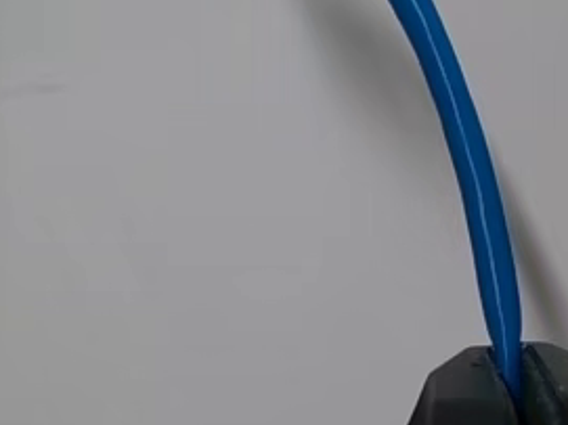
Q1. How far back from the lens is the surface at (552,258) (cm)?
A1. about 15.6 centimeters

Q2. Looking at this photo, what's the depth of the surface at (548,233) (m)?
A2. about 0.159 meters

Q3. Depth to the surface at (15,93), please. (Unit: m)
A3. about 0.207 meters

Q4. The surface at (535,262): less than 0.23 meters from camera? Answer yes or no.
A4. yes

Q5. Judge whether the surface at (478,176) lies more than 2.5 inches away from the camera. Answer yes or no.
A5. yes

